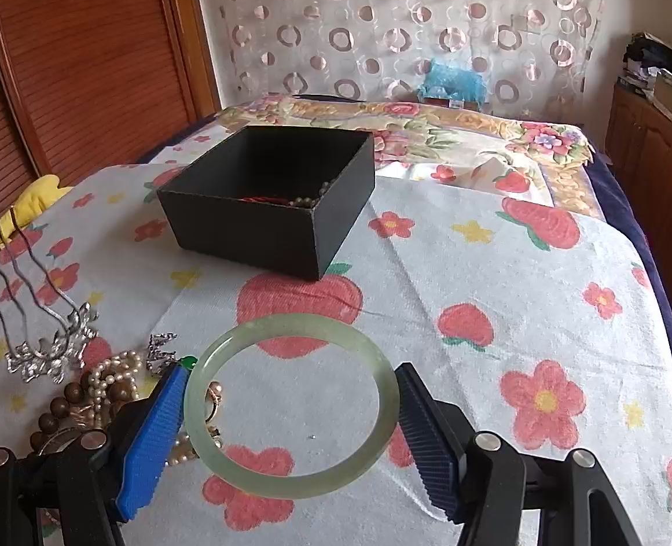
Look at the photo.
Guess how far point <421, 211> is from the lens. Use cm. Number only.
Answer:
28.9
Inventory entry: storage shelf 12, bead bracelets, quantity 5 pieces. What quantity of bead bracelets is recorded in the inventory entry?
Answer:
5 pieces
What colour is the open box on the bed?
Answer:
The open box is black.
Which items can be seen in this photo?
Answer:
Bangle, open box, beads, hair ornament, patterned bedding, curtain, wooden furniture
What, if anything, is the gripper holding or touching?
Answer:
The gripper is holding a smooth, round bangle between its jaws.
